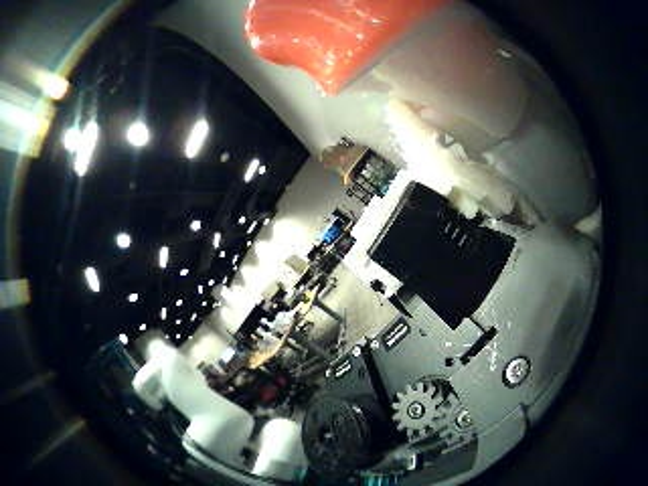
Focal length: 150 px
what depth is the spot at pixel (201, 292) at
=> The spot at pixel (201, 292) is at a depth of 504.1 cm.
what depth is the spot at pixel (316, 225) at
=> The spot at pixel (316, 225) is at a depth of 586.4 cm.
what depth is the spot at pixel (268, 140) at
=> The spot at pixel (268, 140) is at a depth of 372.4 cm.
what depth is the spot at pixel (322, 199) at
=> The spot at pixel (322, 199) is at a depth of 579.8 cm.
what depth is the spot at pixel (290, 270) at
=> The spot at pixel (290, 270) is at a depth of 568.2 cm.
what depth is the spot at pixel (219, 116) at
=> The spot at pixel (219, 116) is at a depth of 210.0 cm.
